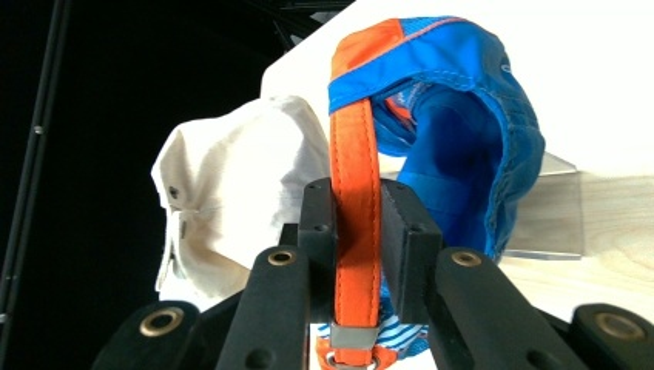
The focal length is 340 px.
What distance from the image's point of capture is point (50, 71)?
1.068 metres

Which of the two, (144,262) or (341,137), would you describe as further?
(144,262)

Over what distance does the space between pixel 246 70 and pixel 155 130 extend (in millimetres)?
524

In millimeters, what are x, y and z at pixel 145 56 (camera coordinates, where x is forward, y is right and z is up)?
(1282, -696, 495)

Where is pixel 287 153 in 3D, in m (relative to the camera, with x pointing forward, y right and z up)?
(0.245, -0.028, 0.023)

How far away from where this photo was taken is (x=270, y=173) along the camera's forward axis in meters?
0.242

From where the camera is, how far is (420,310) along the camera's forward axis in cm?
8.1

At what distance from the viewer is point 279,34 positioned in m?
1.703

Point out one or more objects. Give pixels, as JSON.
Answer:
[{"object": "blue cap", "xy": [455, 108]}]

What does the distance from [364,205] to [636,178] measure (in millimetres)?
226

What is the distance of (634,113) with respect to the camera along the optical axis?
226mm

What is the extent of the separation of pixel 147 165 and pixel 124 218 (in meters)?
0.208

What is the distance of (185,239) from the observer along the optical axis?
0.232 m

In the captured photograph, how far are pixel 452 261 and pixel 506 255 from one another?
0.246 metres

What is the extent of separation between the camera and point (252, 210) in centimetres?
24.2

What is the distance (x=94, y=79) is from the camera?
1.163 meters

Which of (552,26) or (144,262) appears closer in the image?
(552,26)
